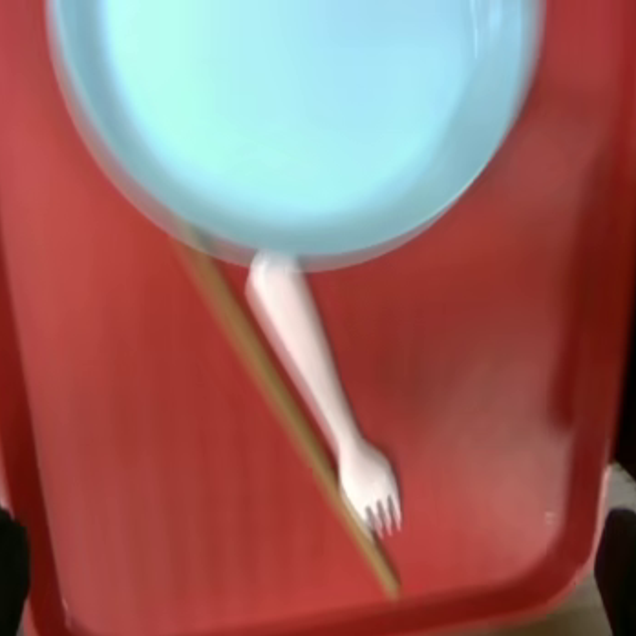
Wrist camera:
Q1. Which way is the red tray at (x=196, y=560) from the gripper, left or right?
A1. My answer: left.

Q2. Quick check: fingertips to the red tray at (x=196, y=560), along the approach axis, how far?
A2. It's 143mm.

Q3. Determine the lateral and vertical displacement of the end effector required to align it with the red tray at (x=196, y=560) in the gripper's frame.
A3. Move 58mm to the left and 159mm down.

